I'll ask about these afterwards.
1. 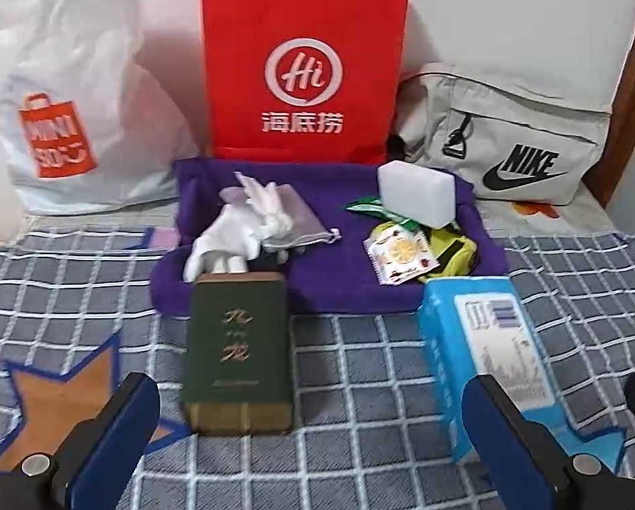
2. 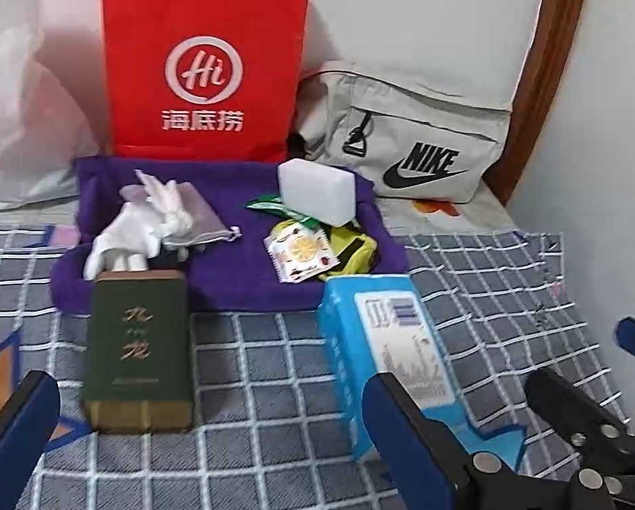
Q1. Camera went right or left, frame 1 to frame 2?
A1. Right

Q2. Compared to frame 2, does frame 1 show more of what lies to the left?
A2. Yes

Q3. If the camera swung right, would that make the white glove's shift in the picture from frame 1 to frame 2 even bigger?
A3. Yes

